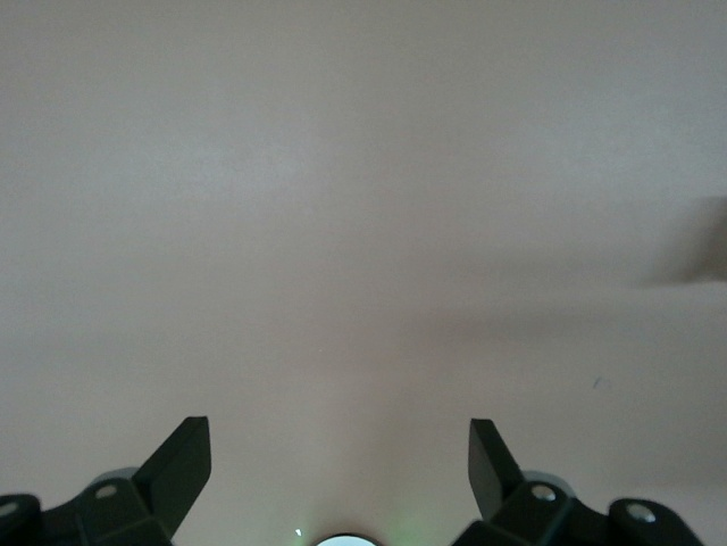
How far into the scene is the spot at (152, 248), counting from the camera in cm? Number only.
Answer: 63
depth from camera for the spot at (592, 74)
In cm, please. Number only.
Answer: 58
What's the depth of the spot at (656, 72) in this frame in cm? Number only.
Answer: 58
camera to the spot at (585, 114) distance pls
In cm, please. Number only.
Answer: 59
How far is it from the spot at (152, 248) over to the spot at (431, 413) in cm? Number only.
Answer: 47
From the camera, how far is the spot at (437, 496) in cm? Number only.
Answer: 68
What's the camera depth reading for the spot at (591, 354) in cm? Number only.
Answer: 64
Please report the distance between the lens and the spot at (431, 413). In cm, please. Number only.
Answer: 66
